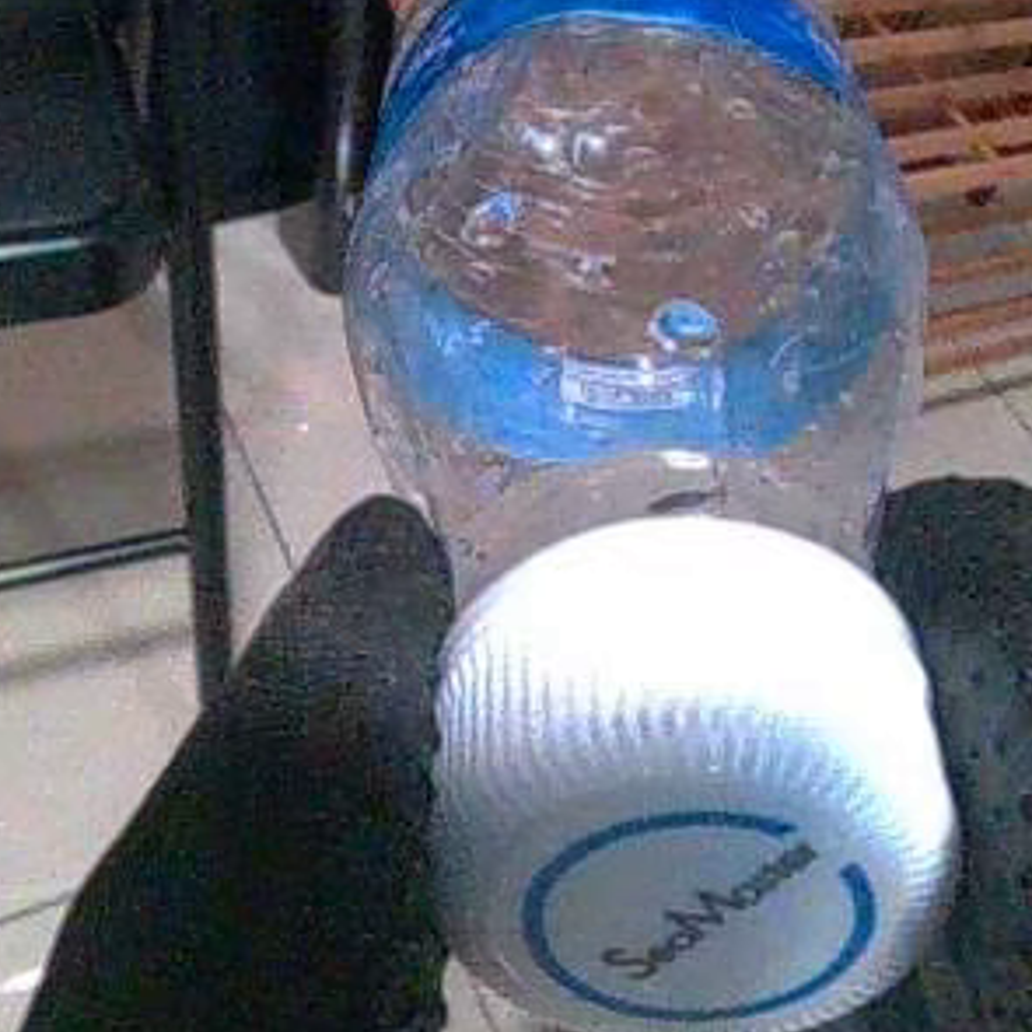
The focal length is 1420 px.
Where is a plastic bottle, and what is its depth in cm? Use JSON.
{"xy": [638, 267], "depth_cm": 9.5}
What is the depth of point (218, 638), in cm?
71.2
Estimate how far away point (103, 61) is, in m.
0.571
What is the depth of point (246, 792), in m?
0.066
